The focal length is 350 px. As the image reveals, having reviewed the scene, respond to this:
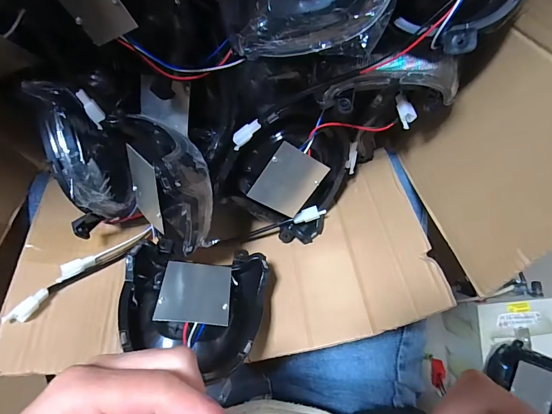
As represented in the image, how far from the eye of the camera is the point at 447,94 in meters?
0.314

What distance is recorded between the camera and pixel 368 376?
0.374m

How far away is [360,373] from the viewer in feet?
1.232

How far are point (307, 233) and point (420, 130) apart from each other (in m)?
0.167

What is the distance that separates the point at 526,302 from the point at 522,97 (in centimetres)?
50.9

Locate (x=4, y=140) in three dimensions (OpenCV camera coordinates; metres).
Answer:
(-0.288, -0.071, 0.380)

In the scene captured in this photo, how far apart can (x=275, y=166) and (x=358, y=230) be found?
0.402ft

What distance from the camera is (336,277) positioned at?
38.2cm

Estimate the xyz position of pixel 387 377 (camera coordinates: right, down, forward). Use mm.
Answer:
(119, 182, 375)

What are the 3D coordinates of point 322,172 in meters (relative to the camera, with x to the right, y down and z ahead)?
(0.050, -0.037, 0.374)

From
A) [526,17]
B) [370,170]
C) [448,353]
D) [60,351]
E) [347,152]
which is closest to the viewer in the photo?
[526,17]

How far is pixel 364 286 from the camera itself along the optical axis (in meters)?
0.361

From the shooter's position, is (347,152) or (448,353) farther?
(448,353)

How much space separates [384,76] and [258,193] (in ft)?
0.534

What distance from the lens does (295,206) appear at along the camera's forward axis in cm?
38.8

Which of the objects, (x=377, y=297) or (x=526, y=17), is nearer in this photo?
(x=526, y=17)

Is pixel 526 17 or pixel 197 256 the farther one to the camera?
pixel 197 256

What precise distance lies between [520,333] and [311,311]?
0.498m

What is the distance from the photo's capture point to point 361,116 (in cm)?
37.6

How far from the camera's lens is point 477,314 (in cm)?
64.1

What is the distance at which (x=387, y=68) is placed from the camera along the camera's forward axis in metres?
0.290

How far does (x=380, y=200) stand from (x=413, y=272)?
0.094 m

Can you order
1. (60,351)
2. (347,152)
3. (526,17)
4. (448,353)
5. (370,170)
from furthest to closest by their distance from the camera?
(448,353) → (370,170) → (347,152) → (60,351) → (526,17)
